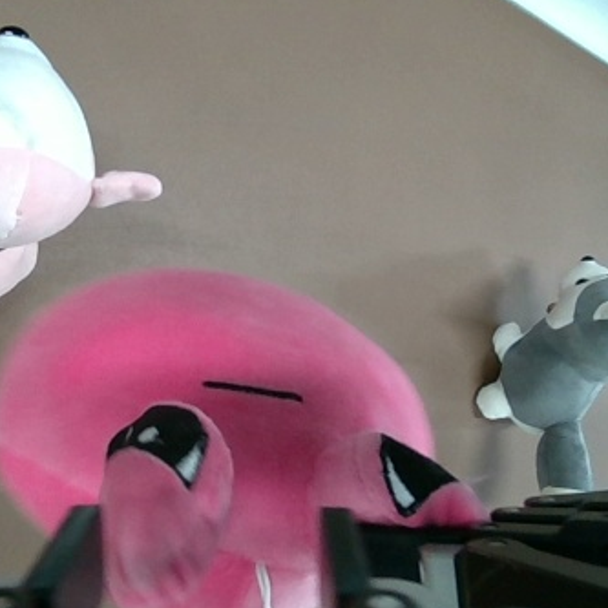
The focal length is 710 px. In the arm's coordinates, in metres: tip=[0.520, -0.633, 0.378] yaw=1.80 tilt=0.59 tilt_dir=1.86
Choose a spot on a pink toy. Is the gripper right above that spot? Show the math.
Pink toy: pixel (165, 424)
Where the gripper would land: (187, 555)
Offset right in the image ≈ 0.009 m (measured parallel to the ground, though from here the point appears left of the landing spot)
Offset up in the image ≈ 0.027 m
Image right, in the arm's axes = (cos(yaw), sin(yaw)) = (cos(1.80), sin(1.80)) = (-0.227, 0.974)
Image up, in the arm's axes = (-sin(yaw), cos(yaw)) = (-0.974, -0.227)
Move = offset right * image right + offset up * image up = 0.009 * (-0.227, 0.974) + 0.027 * (-0.974, -0.227) = (-0.028, 0.003) m
New position = tip + move = (0.520, -0.633) + (-0.028, 0.003) = (0.492, -0.630) m
Length of the move = sqrt((-0.028)^2 + 0.003^2) = 0.028 m
Lined up (within 0.02 m)? 0.028 >= 0.02, so no
